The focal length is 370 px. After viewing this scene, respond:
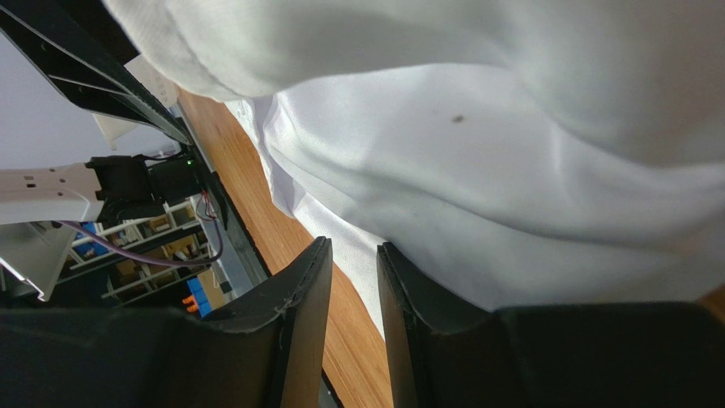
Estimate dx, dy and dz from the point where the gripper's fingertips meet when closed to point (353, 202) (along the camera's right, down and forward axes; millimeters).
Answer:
(-1, -17, 7)

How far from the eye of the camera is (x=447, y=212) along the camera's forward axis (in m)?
0.122

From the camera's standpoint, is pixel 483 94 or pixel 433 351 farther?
pixel 483 94

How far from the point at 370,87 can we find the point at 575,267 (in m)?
0.087

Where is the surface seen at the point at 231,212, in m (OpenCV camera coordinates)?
(-0.169, 0.013, 0.490)

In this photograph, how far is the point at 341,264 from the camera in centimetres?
18.6

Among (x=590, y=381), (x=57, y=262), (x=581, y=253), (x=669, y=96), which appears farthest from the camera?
(x=57, y=262)

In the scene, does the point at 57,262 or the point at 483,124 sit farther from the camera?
the point at 57,262

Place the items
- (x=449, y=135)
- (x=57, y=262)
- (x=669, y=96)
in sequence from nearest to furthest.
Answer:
(x=669, y=96) → (x=449, y=135) → (x=57, y=262)

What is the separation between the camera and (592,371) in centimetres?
3.0

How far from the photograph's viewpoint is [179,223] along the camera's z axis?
4.593m

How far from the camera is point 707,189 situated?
0.066 m

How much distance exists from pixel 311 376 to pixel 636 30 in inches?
3.91

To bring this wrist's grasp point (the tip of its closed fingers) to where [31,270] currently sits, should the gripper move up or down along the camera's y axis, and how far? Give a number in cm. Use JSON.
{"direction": "down", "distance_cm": 13.9}

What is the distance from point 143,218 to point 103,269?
4.707m

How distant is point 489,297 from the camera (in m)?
0.117

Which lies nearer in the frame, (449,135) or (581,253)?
(581,253)

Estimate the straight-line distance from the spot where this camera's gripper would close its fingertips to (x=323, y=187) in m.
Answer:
0.035

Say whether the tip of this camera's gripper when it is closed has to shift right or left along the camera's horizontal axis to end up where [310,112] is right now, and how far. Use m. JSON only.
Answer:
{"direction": "left", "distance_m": 0.019}

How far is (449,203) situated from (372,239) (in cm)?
4.6

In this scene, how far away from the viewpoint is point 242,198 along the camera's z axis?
400 mm

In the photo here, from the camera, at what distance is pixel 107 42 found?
0.718 ft

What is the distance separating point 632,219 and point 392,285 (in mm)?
58

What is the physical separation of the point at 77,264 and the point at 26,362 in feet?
17.121

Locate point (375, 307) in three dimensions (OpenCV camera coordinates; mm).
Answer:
(8, 50, 174)

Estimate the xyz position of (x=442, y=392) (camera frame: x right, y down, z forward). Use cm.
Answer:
(1.3, 2.9, 5.5)

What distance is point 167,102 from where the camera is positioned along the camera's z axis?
0.509 meters
